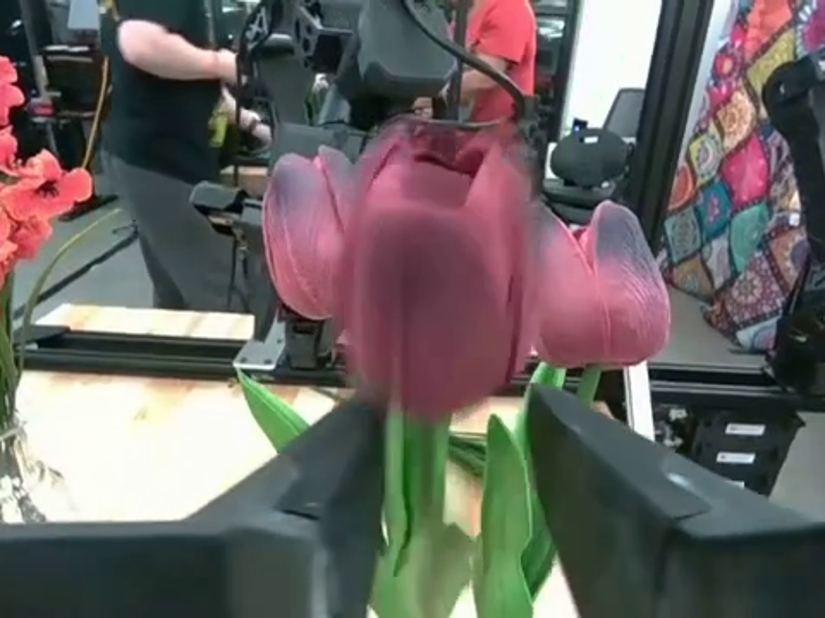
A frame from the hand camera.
Input: How far to the left or right of where the gripper is pointing is the maroon bloom at 604,309 in m?
Output: 0.039 m to the right
Input: Is the gripper going to be short of the maroon bloom at 604,309 even after moving 0.02 m in the direction it points? Reply YES or NO.
Output: YES
Input: Give the vertical distance between the gripper's pointing direction and the maroon bloom at 604,309 in the hand-mounted camera view. Give it in m.
Output: 0.009 m up
